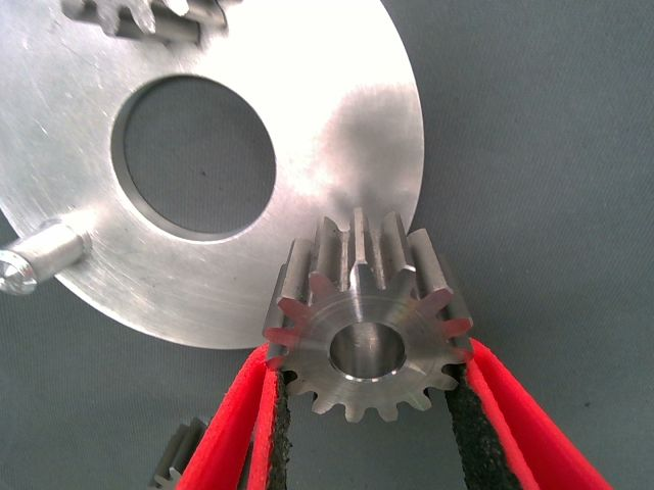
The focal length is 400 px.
Find the depth of the surface at <141, 255>. I need it in centimetres. Just the number.
13.3
Camera-to-surface at <576, 94> range? I need it in centimetres. Just the number.
11.1
Estimate how far the surface at <318, 351> lies from the surface at <81, 446> in the physical scene. I need it in centimetres. Just the number.
16.8
Is the surface at <81, 446> farther from the camera than the surface at <318, 351>, or is it the other way around?
surface at <81, 446>
Assess if the surface at <53, 440> is at a larger distance from the camera than the surface at <390, 59>. Answer yes or no.
yes
